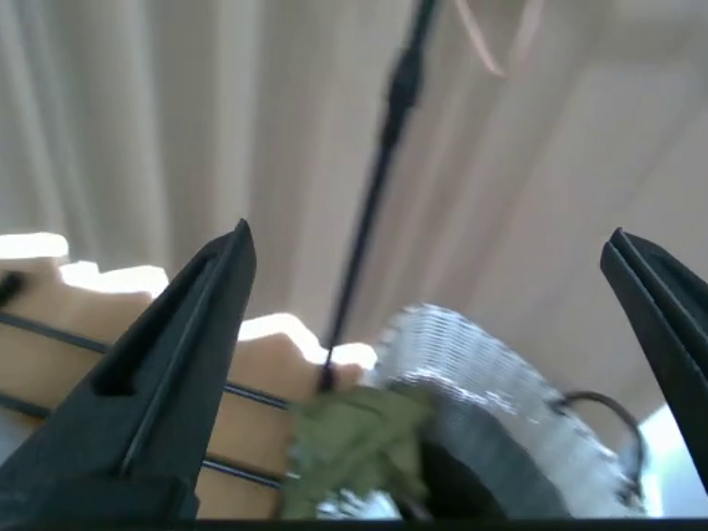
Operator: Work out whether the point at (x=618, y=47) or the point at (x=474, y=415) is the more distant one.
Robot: The point at (x=474, y=415).
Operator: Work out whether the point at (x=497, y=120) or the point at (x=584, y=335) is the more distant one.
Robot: The point at (x=584, y=335).
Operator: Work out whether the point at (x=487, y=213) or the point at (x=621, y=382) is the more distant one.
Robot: The point at (x=621, y=382).
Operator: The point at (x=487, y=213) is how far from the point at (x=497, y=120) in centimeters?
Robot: Around 18.1cm.
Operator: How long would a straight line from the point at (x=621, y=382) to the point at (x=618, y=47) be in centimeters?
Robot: Around 71.0cm.
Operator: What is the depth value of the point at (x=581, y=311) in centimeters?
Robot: Around 98.0cm.
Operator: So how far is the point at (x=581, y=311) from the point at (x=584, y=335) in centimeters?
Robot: Around 7.2cm.
